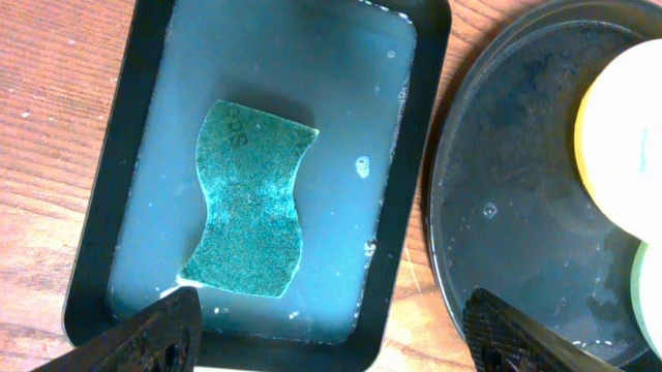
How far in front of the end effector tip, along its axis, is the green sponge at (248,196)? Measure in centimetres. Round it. About 13 centimetres.
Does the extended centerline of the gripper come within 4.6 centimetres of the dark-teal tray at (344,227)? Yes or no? No.
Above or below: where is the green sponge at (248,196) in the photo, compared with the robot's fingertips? Above.
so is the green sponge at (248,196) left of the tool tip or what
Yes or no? Yes.
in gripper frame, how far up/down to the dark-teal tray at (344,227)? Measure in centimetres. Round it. 7 centimetres down.
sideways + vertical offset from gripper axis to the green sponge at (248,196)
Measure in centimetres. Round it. 6 centimetres left and 3 centimetres down.
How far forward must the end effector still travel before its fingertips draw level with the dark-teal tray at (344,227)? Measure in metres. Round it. About 0.14 metres.
